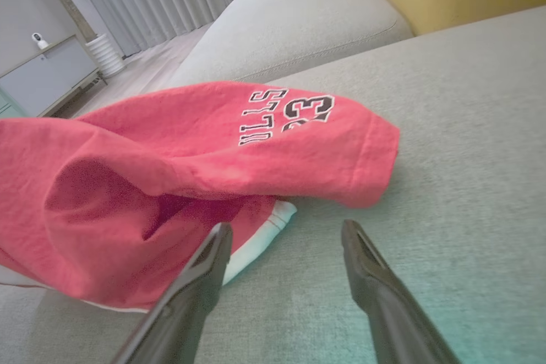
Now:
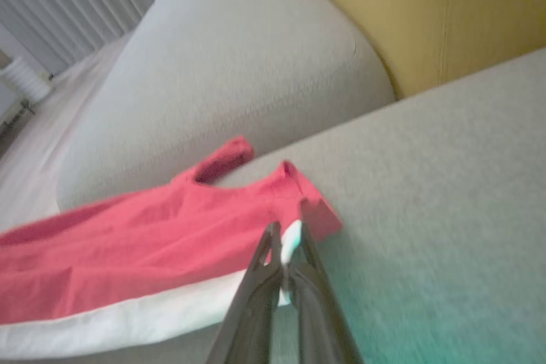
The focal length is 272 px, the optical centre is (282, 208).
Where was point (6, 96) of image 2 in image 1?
[87, 64]
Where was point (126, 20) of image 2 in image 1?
[200, 18]
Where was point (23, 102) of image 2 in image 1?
[99, 72]
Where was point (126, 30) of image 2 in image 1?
[197, 26]
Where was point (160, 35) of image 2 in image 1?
[248, 12]
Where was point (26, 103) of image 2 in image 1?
[101, 74]
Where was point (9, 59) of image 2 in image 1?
[95, 34]
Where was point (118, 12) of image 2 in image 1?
[193, 10]
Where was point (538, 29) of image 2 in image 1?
[517, 9]
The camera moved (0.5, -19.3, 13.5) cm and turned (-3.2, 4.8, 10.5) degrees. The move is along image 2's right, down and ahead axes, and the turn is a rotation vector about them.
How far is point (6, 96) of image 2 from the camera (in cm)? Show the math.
Same point in image 1: (87, 64)
Lens distortion: too large to triangulate
Depth ≈ 211.4 cm
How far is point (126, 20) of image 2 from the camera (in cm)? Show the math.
Same point in image 1: (200, 18)
Lens distortion: too large to triangulate
Depth ≈ 276.8 cm
